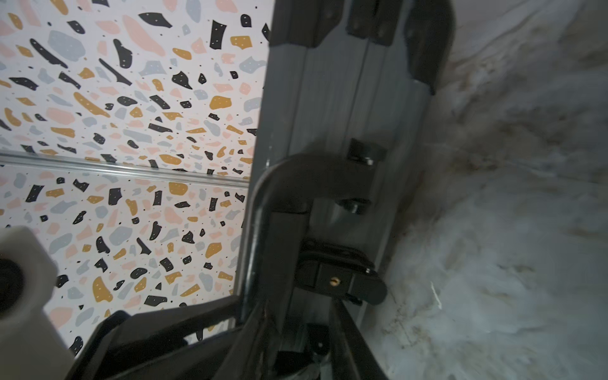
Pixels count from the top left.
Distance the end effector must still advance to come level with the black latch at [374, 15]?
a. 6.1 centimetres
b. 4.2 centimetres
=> a.
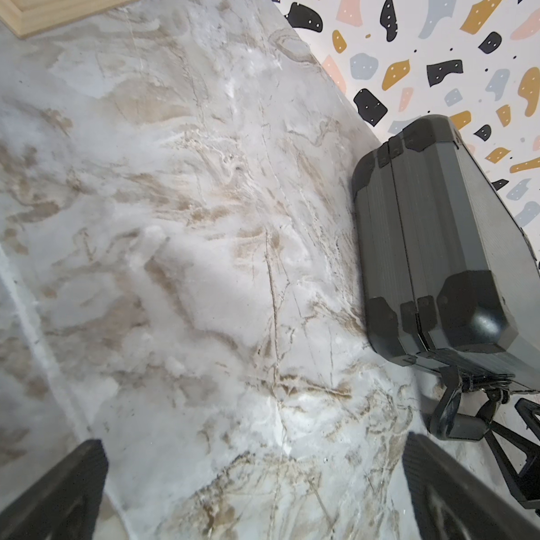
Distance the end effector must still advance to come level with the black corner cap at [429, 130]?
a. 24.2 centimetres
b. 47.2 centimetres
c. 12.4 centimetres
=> a.
